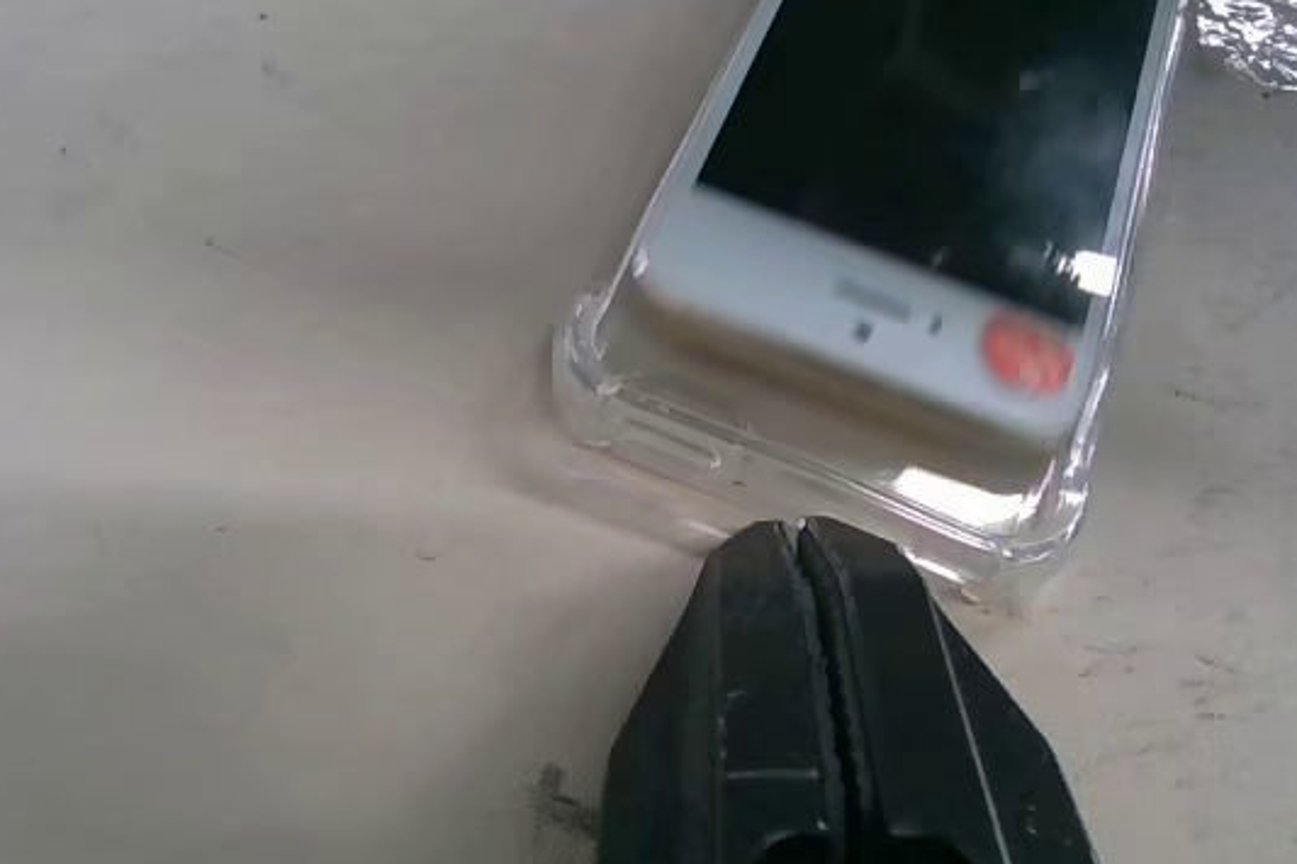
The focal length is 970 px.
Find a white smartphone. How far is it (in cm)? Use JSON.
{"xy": [899, 200], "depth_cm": 11.2}
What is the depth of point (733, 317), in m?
0.10
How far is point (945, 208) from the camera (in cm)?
11.2
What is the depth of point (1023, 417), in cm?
9.8
